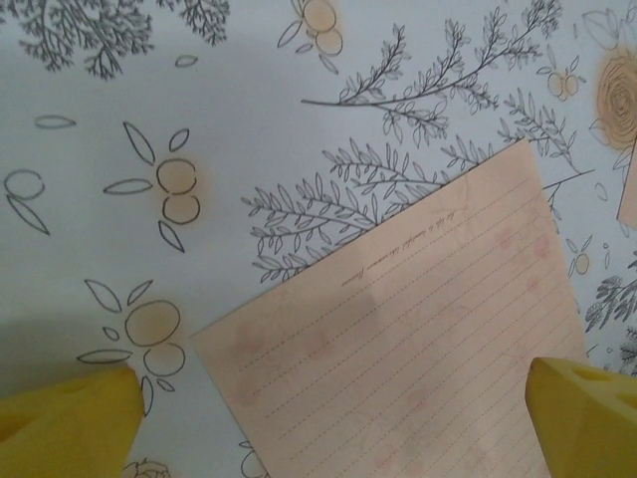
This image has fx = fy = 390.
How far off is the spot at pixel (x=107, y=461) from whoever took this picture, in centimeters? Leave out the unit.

8

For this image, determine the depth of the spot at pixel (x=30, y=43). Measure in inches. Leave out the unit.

3

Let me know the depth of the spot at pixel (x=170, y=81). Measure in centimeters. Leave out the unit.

9

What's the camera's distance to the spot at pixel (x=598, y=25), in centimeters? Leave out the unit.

16

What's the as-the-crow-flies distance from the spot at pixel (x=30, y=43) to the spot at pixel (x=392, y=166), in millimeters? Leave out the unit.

97

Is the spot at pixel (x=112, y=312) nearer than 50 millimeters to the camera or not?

No.

